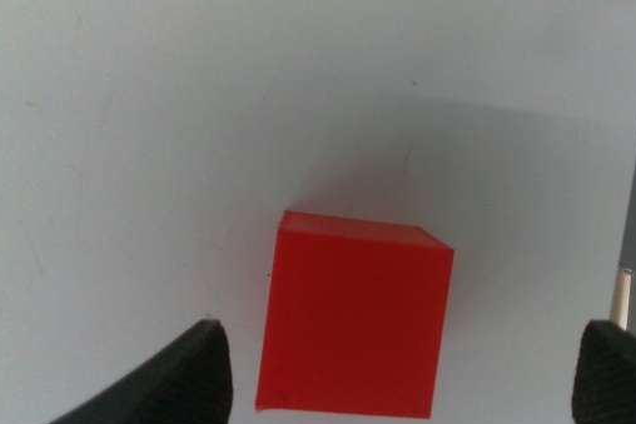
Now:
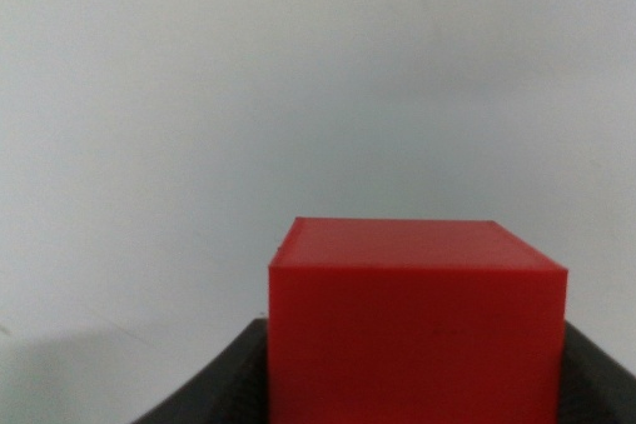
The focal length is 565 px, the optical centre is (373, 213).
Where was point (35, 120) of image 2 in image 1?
out of view
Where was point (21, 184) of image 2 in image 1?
out of view
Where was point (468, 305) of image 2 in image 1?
moved
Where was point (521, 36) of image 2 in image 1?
out of view
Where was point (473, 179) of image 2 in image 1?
[249, 33]
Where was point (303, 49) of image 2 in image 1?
out of view
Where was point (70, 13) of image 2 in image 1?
out of view
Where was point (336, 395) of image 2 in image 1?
moved
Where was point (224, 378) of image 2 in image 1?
on the gripper
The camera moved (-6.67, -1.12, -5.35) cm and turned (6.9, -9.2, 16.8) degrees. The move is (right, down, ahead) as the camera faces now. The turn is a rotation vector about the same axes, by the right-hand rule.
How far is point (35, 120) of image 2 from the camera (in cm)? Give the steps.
Match in image 1: out of view, so can't triangulate
Depth: about 25.5 cm
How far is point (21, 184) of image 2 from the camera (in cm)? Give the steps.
Match in image 1: out of view, so can't triangulate
Depth: about 25.5 cm
